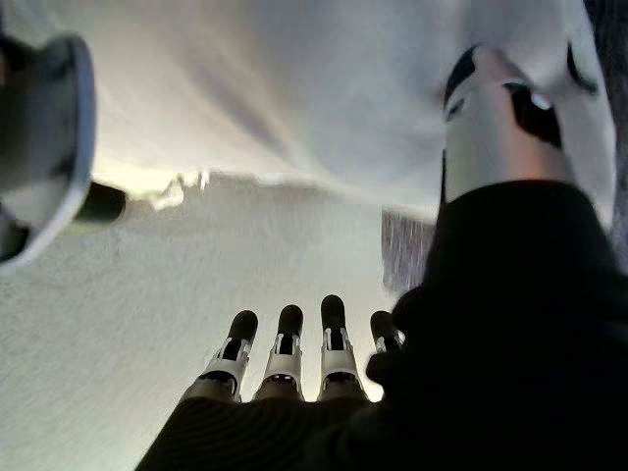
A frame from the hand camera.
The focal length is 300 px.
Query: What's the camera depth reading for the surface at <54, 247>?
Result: 11.9in
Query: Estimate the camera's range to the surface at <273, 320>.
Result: 18.5in
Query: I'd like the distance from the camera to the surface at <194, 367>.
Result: 16.3in
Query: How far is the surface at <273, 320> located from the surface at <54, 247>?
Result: 11.3in
